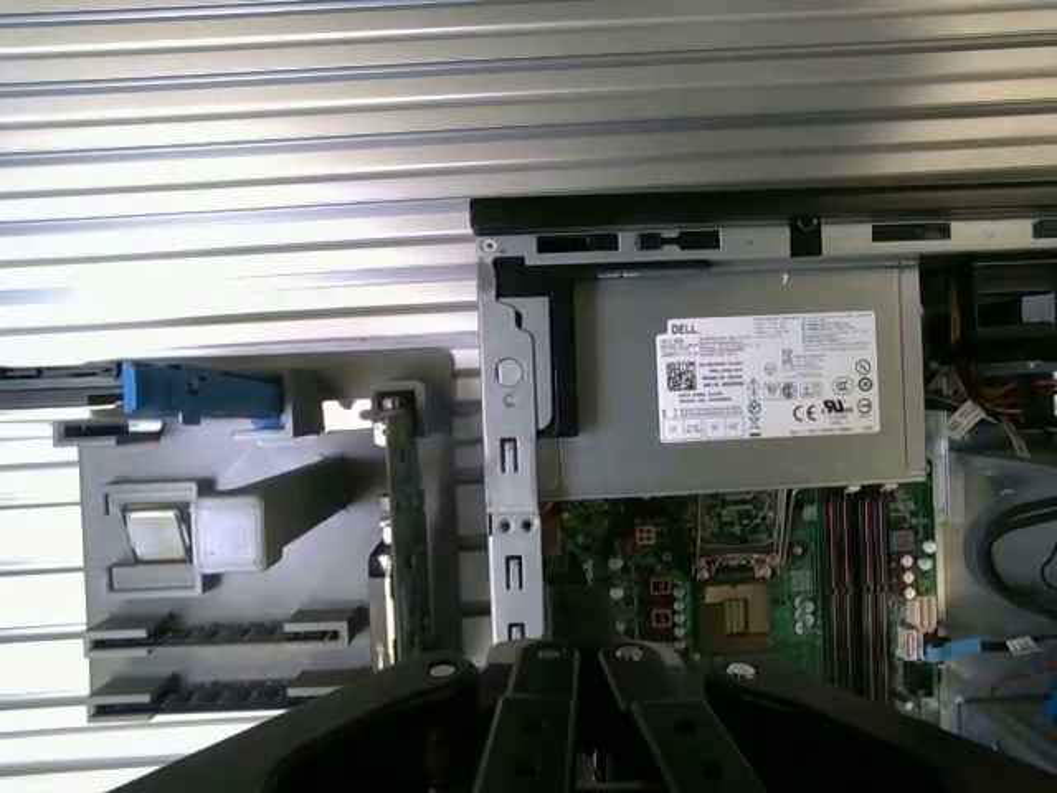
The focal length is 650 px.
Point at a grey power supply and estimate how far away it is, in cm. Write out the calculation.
Pixel: (744, 389)
Edge pixels: (723, 268), (734, 489)
Span in pixels = √((734 − 723)² + (489 − 268)²) = 221 px
True span ≈ 7.7 cm
Depth = focal length × true span / span in pixels = 650 × 7.7 / 221 = 22.6 cm
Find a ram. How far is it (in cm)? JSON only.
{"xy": [400, 529], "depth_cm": 31.0}
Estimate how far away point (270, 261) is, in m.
0.380
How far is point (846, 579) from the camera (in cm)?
36.7
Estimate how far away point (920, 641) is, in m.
0.365
